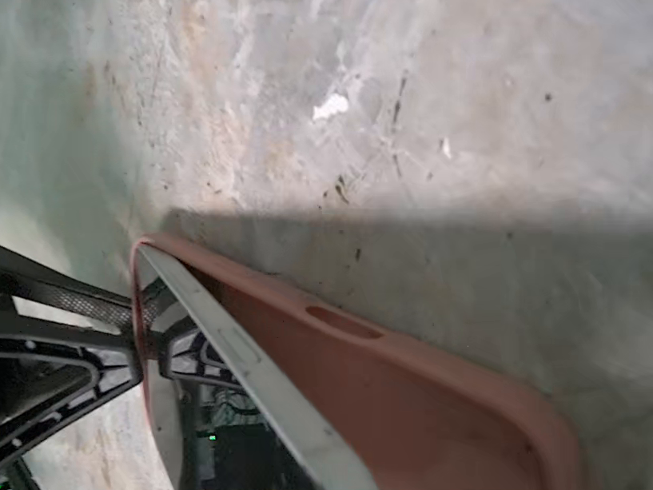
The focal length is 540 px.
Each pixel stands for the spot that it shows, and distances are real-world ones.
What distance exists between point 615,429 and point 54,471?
1.206 feet

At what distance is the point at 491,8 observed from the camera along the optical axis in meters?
0.094

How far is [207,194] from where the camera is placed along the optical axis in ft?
0.539

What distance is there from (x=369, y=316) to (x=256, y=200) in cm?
4.6

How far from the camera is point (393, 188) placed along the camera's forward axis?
11.3 cm

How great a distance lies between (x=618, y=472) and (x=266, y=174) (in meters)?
0.099

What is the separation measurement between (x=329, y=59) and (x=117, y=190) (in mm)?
124

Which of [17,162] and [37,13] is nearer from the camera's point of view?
[37,13]

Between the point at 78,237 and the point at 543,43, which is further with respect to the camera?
the point at 78,237

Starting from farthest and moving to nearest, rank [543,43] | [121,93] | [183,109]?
[121,93] > [183,109] > [543,43]

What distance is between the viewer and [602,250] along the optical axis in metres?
0.084

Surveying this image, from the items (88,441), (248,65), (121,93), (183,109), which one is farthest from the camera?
(88,441)

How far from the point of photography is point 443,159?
103 mm

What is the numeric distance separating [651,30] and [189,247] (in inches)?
4.98

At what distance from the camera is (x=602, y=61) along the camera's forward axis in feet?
0.270

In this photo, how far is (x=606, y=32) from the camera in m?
0.081

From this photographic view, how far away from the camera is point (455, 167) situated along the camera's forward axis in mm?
102

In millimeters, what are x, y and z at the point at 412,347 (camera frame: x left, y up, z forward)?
(-18, -20, 110)

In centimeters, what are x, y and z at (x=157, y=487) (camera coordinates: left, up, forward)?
(7.3, -9.9, 22.5)

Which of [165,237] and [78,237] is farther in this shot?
[78,237]

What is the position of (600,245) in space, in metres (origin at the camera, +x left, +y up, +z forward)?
(-0.042, 0.000, 0.085)

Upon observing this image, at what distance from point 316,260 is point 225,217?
3.9cm

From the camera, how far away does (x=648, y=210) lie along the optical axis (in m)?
0.079
